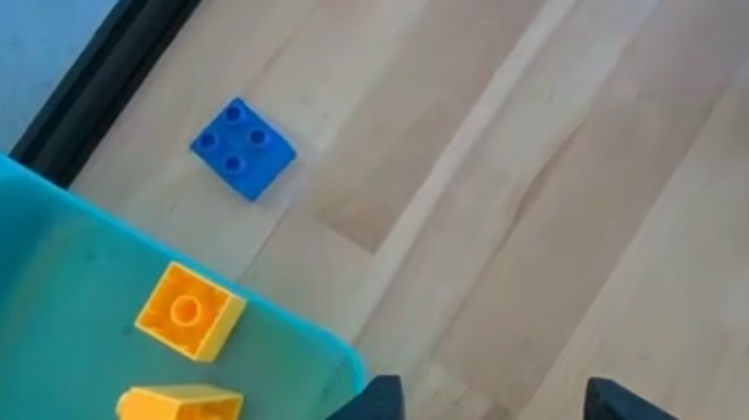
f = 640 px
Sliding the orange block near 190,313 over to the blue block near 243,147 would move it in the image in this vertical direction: up.
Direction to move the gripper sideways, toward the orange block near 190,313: left.
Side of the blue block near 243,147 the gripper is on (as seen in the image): right
